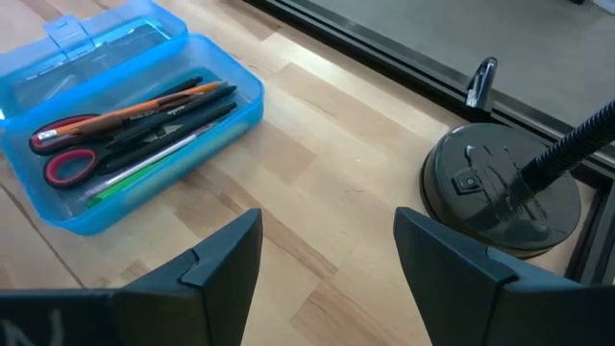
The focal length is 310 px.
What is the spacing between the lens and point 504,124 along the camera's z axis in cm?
31.3

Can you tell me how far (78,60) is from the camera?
0.39 metres

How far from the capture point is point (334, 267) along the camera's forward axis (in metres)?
0.26

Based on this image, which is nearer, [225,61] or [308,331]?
[308,331]

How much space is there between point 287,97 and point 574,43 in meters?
2.36

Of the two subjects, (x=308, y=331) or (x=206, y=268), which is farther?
(x=308, y=331)

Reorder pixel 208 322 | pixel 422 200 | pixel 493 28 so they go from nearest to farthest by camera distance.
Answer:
pixel 208 322
pixel 422 200
pixel 493 28

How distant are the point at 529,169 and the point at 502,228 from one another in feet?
0.21

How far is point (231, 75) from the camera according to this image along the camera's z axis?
354 millimetres

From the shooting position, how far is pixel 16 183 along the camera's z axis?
0.957 feet

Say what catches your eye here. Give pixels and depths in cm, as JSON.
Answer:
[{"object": "supply box", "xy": [126, 125], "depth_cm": 30.7}]

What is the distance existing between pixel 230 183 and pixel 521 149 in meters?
0.27

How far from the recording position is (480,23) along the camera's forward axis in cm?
197.6

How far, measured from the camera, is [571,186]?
264 mm

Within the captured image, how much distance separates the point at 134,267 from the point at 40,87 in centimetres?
26.6

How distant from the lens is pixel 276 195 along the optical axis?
28.9cm

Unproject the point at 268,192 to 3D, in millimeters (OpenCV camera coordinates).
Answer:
(-34, 19, 290)

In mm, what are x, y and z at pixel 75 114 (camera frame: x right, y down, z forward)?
(-241, -60, 325)
